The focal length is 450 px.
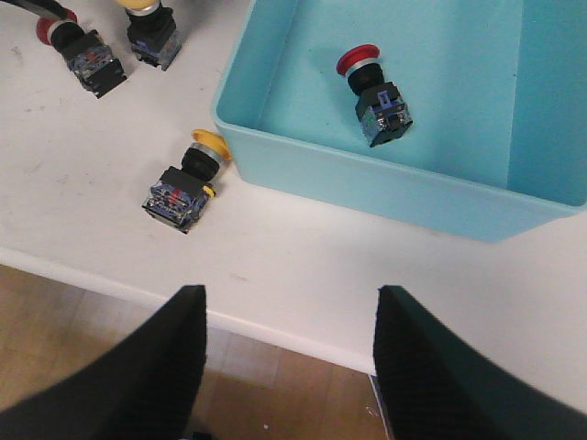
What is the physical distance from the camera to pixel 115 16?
1.459ft

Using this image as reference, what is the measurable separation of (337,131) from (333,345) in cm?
18.2

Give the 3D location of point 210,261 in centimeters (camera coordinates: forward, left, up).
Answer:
(36.0, 6.9, -4.1)

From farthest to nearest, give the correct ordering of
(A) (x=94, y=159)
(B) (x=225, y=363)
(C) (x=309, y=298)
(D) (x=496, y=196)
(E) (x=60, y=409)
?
(B) (x=225, y=363) → (A) (x=94, y=159) → (C) (x=309, y=298) → (D) (x=496, y=196) → (E) (x=60, y=409)

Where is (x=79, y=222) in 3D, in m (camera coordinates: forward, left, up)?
(0.367, 0.177, -0.009)

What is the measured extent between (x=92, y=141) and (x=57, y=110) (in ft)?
0.150

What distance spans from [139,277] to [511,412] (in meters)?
0.329

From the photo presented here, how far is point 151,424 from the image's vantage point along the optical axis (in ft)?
0.244

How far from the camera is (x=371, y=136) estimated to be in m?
0.381

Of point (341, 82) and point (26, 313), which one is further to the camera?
point (26, 313)

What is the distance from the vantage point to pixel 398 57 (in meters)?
0.430

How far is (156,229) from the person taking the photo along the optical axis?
36.7 cm

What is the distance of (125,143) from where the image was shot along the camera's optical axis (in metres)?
0.395

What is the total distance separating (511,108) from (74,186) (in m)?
0.388

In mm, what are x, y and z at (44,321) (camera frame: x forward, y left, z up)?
(1084, 604, -265)

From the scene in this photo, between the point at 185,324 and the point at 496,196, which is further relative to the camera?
the point at 496,196

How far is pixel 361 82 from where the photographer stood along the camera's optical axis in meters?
0.377

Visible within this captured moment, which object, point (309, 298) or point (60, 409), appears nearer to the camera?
point (60, 409)

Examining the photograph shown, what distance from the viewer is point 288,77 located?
0.417 meters

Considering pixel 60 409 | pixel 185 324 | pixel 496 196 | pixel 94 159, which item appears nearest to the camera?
pixel 60 409

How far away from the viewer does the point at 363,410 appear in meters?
1.045

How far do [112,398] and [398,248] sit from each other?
32.4cm

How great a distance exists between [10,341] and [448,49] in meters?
1.127
